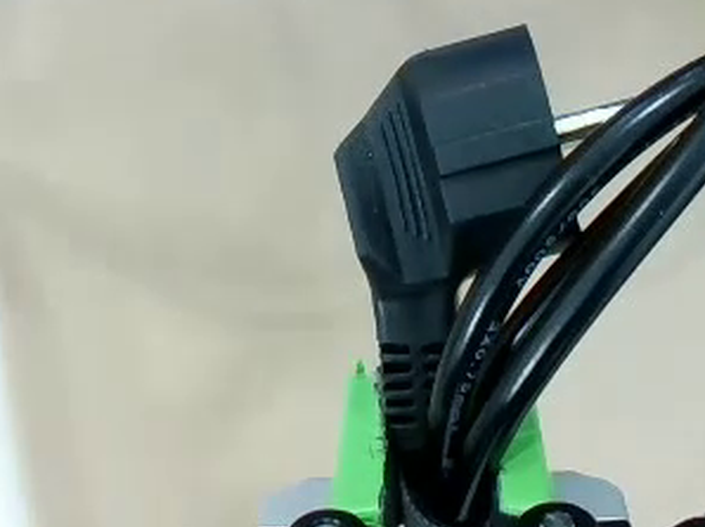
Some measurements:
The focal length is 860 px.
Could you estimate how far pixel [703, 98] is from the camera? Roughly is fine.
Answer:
I'd estimate 11 centimetres.
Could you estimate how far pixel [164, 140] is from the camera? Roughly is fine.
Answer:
I'd estimate 34 centimetres.
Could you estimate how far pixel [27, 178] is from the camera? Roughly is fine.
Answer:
I'd estimate 35 centimetres.
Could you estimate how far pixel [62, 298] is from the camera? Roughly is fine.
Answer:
I'd estimate 35 centimetres.
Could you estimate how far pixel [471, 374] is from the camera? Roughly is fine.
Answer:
I'd estimate 13 centimetres.
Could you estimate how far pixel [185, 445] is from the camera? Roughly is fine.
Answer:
I'd estimate 35 centimetres.
